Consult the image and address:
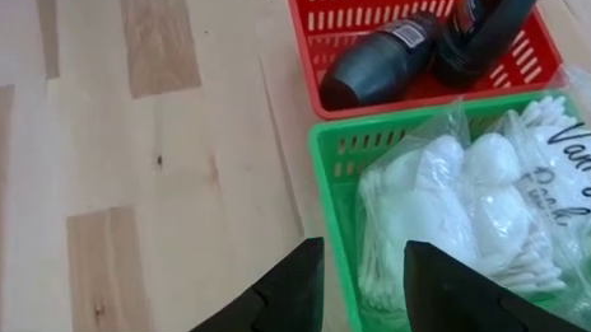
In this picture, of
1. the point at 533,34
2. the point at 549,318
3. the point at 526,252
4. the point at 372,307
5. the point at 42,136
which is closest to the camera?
the point at 549,318

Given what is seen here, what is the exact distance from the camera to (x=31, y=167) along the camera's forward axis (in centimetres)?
26.3

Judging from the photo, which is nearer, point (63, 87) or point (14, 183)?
point (14, 183)

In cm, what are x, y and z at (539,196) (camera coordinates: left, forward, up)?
(-12.3, 20.0, -1.5)

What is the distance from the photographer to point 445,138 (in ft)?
0.594

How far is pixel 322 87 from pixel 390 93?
0.041 m

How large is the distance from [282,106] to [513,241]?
0.546 ft

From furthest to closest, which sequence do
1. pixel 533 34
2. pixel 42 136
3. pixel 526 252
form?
pixel 42 136 > pixel 533 34 > pixel 526 252

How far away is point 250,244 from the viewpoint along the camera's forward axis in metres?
0.246

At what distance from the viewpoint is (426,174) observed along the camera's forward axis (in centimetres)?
17.7

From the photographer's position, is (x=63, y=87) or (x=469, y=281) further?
(x=63, y=87)

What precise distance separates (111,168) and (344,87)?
5.95 inches

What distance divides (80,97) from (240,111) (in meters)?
0.104

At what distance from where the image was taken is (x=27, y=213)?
25.1 centimetres

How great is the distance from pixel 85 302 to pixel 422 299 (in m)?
0.208

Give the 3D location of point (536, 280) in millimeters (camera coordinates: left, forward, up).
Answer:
(-113, 183, -54)

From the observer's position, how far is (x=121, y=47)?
0.301m

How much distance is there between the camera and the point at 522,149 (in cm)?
20.8

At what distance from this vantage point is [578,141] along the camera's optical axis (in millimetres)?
196

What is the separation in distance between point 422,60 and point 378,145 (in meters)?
0.076

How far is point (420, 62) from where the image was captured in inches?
10.49

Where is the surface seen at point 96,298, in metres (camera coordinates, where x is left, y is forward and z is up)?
(0.109, 0.232, -0.073)

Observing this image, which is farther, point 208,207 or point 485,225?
point 208,207
